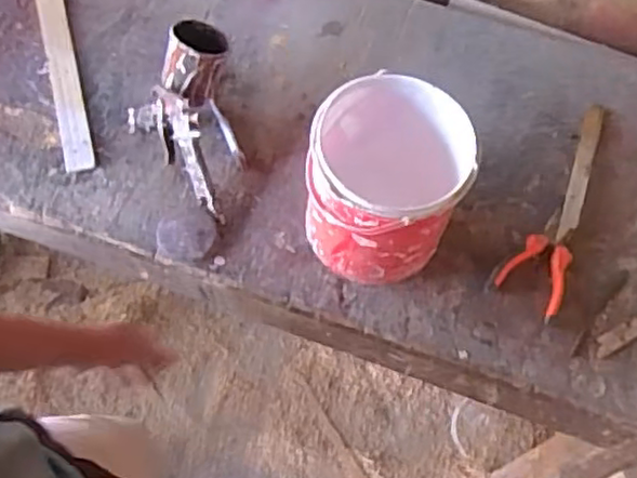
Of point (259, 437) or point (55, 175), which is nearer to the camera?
point (55, 175)

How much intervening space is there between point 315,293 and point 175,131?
280 mm

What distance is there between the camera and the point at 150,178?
0.968 meters

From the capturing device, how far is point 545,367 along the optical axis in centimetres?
88.4

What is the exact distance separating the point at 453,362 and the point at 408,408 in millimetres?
806

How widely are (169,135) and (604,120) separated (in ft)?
2.017

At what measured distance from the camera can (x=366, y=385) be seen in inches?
65.77

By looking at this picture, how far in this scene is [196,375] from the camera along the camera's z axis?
1654mm

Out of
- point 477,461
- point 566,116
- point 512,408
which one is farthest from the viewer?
point 477,461

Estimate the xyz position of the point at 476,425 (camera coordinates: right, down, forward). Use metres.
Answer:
(0.362, 0.429, 1.642)

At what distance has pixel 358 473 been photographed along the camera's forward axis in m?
1.581

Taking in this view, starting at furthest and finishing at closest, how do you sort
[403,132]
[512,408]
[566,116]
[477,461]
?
1. [477,461]
2. [566,116]
3. [512,408]
4. [403,132]

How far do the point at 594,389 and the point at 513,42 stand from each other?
56.0 cm

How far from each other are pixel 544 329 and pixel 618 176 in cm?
26.5

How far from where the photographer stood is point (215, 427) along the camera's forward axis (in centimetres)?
161.4

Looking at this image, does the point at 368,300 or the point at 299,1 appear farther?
the point at 299,1

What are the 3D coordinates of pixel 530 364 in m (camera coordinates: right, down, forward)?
(0.259, 0.155, 0.882)

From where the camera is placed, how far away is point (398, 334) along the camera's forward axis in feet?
2.922

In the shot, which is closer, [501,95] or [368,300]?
[368,300]

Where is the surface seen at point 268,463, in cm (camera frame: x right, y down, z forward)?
(-11.2, 50.6, 158.8)

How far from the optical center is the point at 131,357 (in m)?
0.777

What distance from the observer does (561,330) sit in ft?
2.969

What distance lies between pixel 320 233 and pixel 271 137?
0.862 ft
